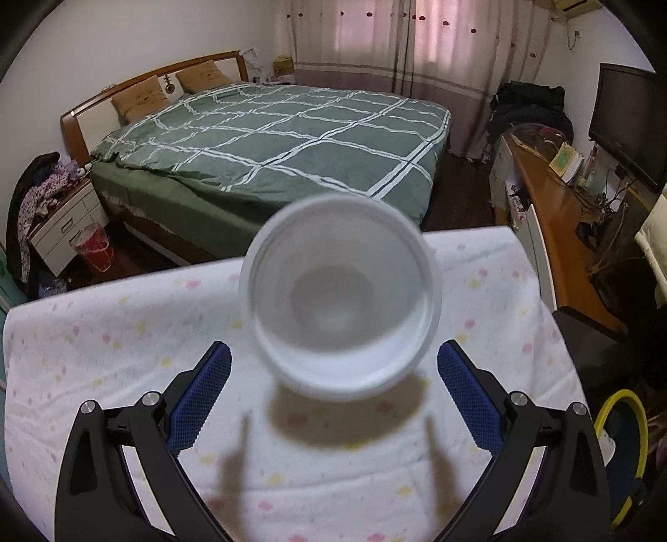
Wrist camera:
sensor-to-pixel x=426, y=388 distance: 14.0 cm
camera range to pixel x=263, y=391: 13.8 cm
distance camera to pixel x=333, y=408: 13.4 cm
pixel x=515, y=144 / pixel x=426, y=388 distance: 178.3 cm
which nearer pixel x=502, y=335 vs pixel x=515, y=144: Pixel x=502, y=335
